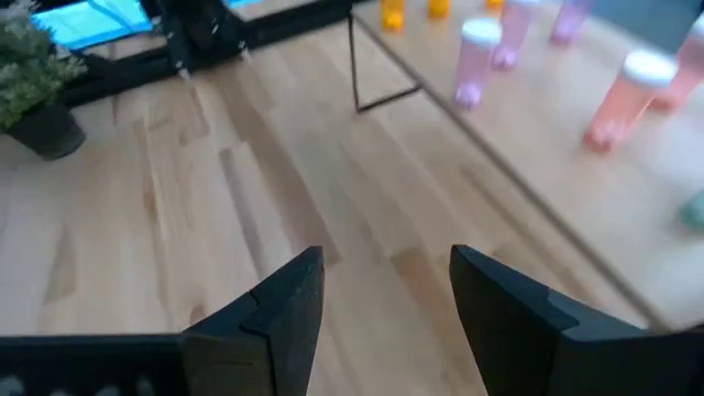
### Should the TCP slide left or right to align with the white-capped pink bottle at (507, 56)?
Right.

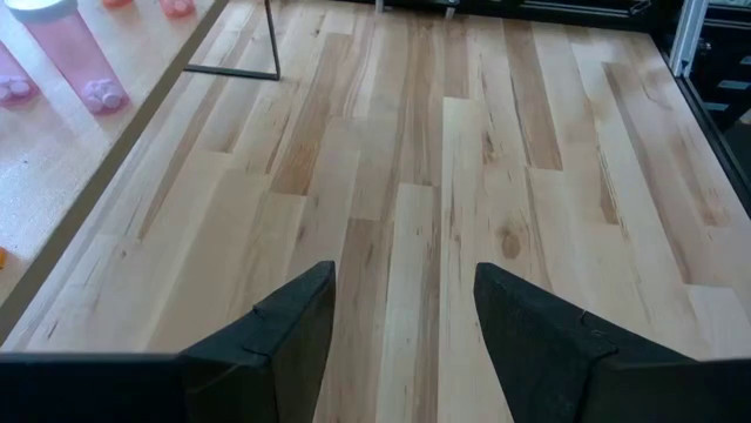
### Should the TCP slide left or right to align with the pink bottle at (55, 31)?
Left.

